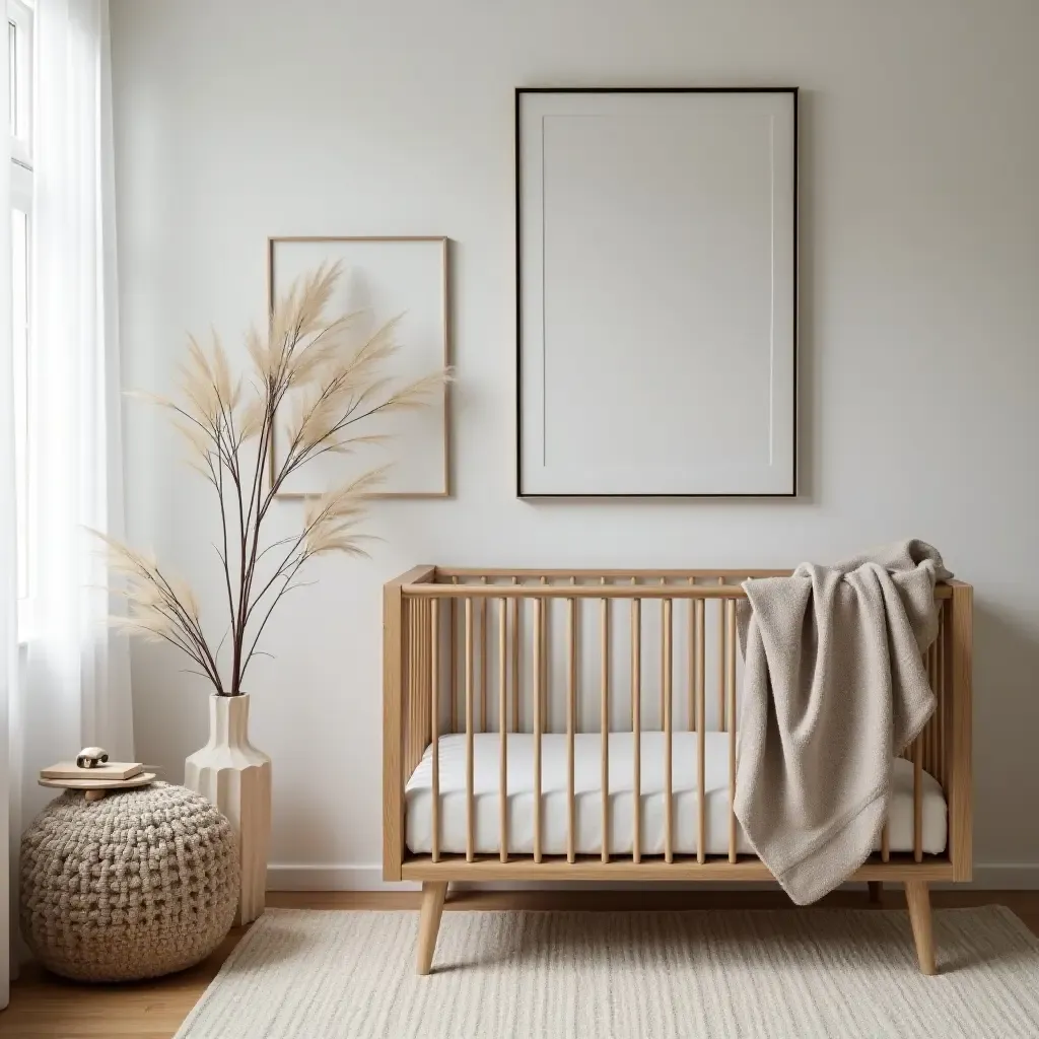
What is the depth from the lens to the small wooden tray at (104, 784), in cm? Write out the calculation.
Edge pixels: (39, 784), (155, 777)
Real size across the line of sight ≈ 22.3 cm
Apparent size = √((155 − 39)² + (784 − 777)²) = 116 px
Focal length ≈ 1080 px
Distance from the camera = focal length × real size / apparent size = 1080 × 22.3 / 116 = 207.6 cm
